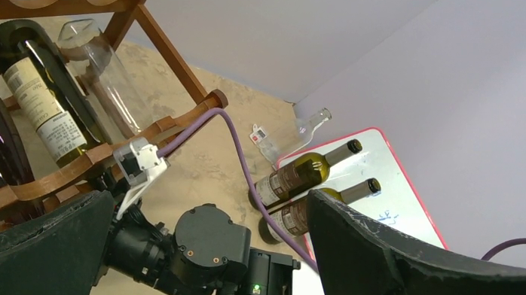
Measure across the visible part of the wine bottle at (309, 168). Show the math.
Actual size ≈ 7.1 cm
Edge pixels: (302, 155), (318, 185)
Apparent size = √((318 - 302)² + (185 - 155)²) = 34 px
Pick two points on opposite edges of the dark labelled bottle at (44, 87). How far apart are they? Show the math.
Actual size ≈ 7.0 cm
Edge pixels: (19, 104), (69, 72)
Apparent size = √((69 - 19)² + (104 - 72)²) = 59 px
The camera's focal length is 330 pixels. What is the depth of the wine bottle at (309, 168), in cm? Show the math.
Distance from the camera = focal length · actual size / apparent size = 330 · 7.1 / 34 = 68.9 cm
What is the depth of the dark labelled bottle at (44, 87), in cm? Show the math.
Distance from the camera = focal length · actual size / apparent size = 330 · 7.0 / 59 = 39.2 cm
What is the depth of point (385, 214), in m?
0.79
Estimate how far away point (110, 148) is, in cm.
32.3
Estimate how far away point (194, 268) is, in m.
0.26
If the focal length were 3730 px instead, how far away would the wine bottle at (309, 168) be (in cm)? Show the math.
Distance from the camera = focal length · actual size / apparent size = 3730 · 7.1 / 34 = 778.9 cm
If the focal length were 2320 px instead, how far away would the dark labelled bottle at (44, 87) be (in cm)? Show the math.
Distance from the camera = focal length · actual size / apparent size = 2320 · 7.0 / 59 = 275.3 cm
